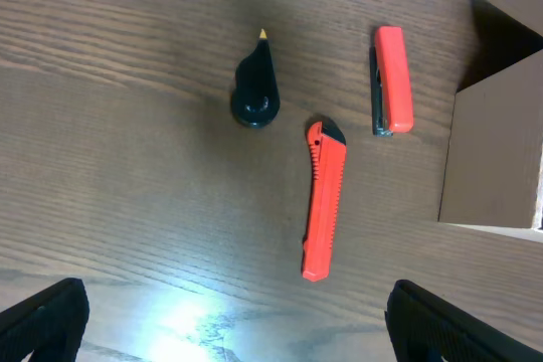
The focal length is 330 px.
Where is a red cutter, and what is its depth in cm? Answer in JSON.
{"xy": [325, 137], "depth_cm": 30.7}
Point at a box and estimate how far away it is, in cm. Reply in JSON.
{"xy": [497, 202], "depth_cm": 25.7}
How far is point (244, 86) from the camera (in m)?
0.31
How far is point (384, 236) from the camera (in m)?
0.32
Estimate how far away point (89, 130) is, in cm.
31.5
